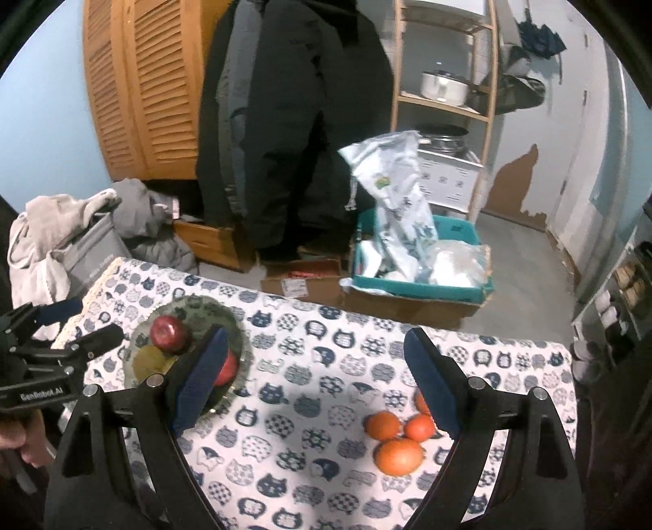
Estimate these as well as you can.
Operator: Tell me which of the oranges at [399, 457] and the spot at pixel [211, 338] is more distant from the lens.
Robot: The oranges at [399, 457].
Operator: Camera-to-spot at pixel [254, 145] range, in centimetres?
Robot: 50.0 cm.
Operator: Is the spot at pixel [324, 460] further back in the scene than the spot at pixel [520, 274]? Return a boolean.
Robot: False
